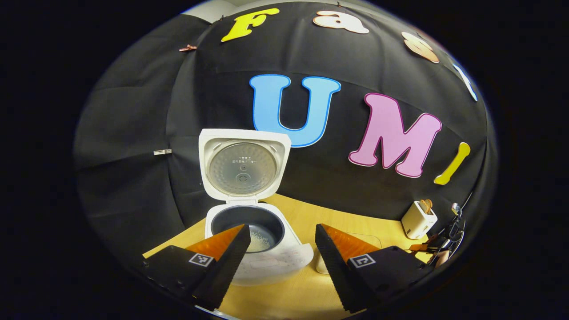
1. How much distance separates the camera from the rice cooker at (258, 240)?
About 39.7cm
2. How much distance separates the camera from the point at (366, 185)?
About 52.8cm
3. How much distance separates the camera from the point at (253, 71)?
About 43.4cm
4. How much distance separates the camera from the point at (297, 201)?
About 73.8cm
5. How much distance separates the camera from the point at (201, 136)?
About 27.4cm
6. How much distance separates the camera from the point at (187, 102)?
About 55.4cm
